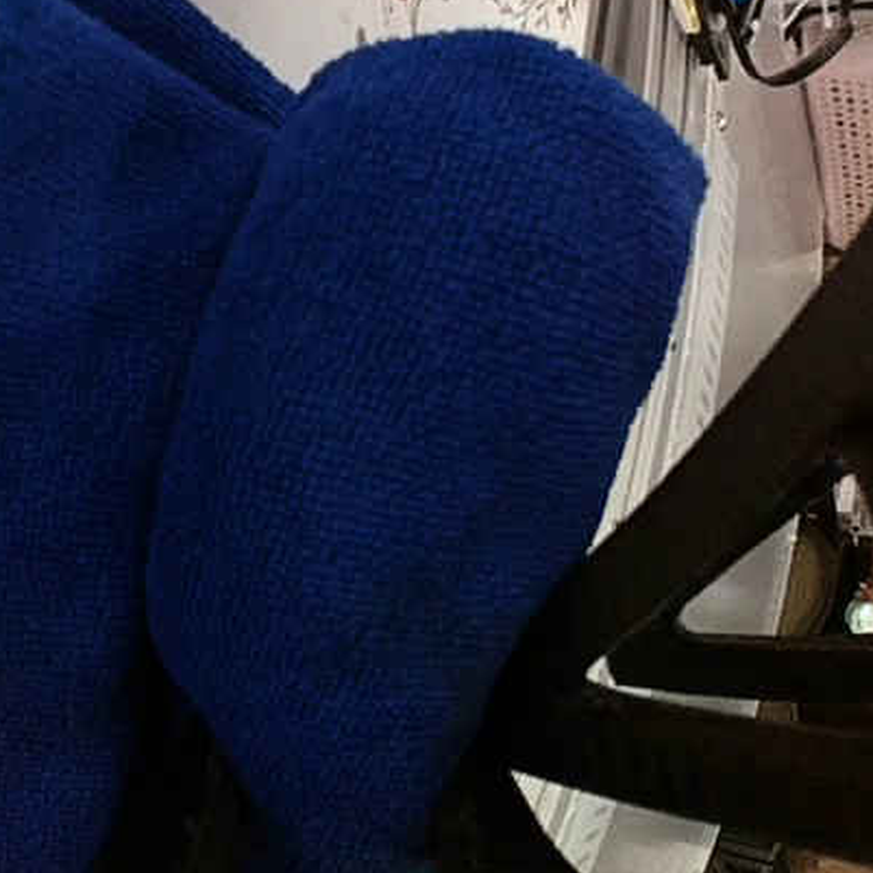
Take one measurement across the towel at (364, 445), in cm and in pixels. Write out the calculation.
Physical span ≈ 4.4 cm
Opposite edges: (187, 377), (591, 533)
Span in the image = √((591 - 187)² + (533 - 377)²) = 433 px
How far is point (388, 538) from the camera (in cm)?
6.6
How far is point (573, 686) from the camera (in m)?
0.074
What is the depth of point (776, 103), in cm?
45.1
